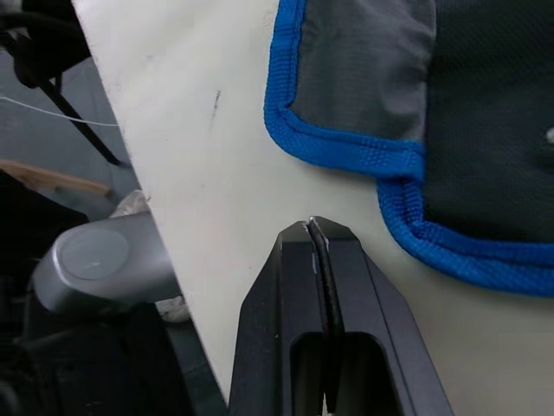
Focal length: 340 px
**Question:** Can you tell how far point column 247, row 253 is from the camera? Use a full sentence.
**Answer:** In camera coordinates, point column 247, row 253 has a depth of 11.0 cm.

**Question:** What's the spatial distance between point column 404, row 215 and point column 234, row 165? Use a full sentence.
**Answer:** Measured point to point, point column 404, row 215 and point column 234, row 165 are 6.3 cm apart.

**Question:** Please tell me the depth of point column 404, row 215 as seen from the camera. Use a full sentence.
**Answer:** Looking through the camera, point column 404, row 215 is about 8.7 cm away.

